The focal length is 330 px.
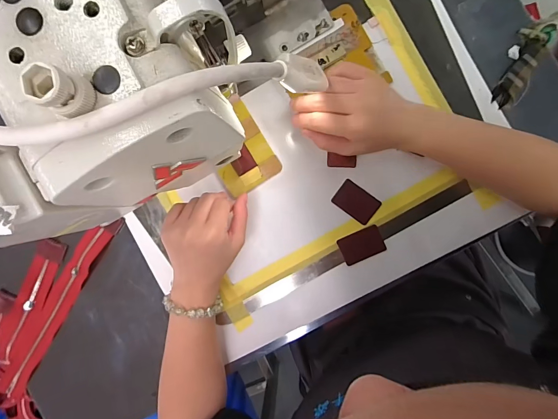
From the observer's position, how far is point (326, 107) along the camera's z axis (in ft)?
0.984

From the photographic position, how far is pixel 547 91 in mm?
399

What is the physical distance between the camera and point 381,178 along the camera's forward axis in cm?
39.8

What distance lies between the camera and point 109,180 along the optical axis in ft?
0.566

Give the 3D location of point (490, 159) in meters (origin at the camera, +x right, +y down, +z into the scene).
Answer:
(0.231, -0.055, 0.359)

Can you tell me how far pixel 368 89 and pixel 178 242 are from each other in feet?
0.778

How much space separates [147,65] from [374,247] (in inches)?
12.94

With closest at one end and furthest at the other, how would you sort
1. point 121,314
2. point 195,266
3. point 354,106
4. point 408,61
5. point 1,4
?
point 1,4 → point 354,106 → point 195,266 → point 408,61 → point 121,314

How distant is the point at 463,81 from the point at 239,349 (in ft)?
1.414

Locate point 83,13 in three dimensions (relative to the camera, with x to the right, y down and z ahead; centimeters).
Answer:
(-8.9, -9.0, 14.5)

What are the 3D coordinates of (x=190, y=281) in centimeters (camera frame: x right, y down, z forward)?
(-9.4, 7.7, 35.1)

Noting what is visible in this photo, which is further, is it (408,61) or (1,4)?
(408,61)

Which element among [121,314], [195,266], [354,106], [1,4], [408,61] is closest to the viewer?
[1,4]

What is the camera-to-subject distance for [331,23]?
1.249 feet

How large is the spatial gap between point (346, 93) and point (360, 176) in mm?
126

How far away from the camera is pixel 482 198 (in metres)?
0.388

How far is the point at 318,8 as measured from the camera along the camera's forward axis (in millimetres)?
377

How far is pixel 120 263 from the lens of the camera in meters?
0.427

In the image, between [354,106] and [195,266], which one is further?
[195,266]

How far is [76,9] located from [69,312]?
1.329ft

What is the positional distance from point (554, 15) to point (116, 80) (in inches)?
18.84

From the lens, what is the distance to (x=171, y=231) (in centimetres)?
33.3
